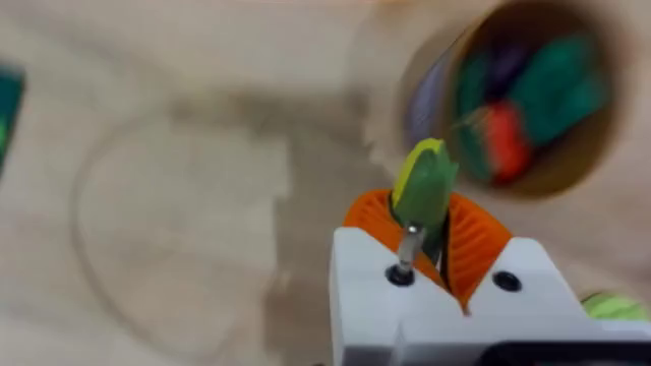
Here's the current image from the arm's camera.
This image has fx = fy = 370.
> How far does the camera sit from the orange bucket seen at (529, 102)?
0.280m.
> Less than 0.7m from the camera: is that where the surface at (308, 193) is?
yes
